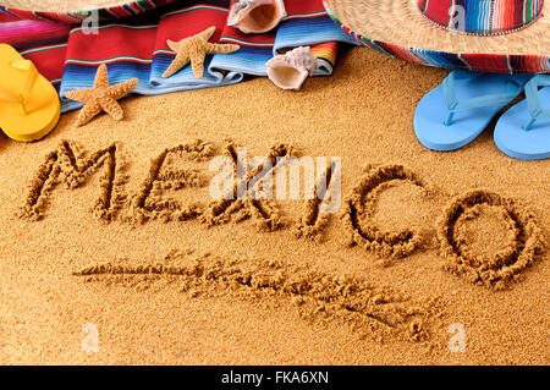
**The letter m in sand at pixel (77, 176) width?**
Roughly 11.9 cm.

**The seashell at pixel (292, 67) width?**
Roughly 6.6 cm.

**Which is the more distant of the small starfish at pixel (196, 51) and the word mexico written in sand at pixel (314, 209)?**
The small starfish.

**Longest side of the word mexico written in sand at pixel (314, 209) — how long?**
Roughly 59.9 cm.

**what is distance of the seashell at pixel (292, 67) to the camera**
Roughly 109.3 cm.

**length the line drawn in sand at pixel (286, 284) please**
Roughly 40.2 cm.

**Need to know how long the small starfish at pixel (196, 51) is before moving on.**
Roughly 11.1 cm.

